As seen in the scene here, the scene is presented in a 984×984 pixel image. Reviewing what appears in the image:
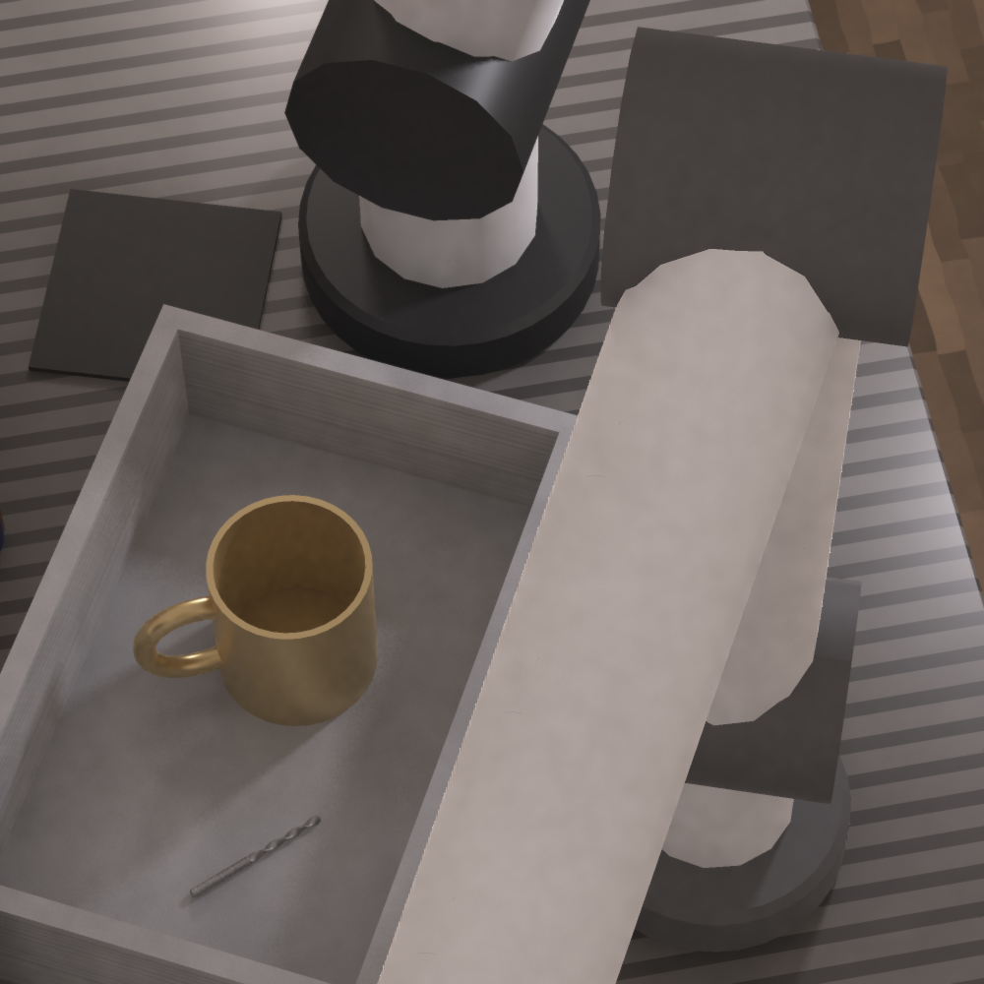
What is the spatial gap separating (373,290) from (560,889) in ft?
2.156

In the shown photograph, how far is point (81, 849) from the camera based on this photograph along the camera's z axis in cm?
163.3

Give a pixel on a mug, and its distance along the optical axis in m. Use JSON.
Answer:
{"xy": [280, 590], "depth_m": 1.695}

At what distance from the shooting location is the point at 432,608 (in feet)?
5.559

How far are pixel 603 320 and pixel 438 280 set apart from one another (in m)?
0.087

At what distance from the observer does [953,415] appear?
256.7 centimetres

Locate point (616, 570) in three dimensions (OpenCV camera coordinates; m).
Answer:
(0.038, 0.024, 1.140)

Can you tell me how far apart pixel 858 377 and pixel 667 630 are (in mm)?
639

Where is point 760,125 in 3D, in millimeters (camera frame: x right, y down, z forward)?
(82, -112, 1148)

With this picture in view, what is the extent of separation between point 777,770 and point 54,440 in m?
0.428

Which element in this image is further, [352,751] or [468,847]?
[352,751]

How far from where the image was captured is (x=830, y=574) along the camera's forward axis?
170.6cm

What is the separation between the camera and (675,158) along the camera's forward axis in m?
1.149

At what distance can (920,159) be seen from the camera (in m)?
1.143

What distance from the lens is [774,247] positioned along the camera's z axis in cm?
115.1

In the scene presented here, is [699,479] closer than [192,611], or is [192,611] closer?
[699,479]

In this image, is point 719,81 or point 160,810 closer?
point 719,81

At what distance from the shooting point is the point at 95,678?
1.676 metres
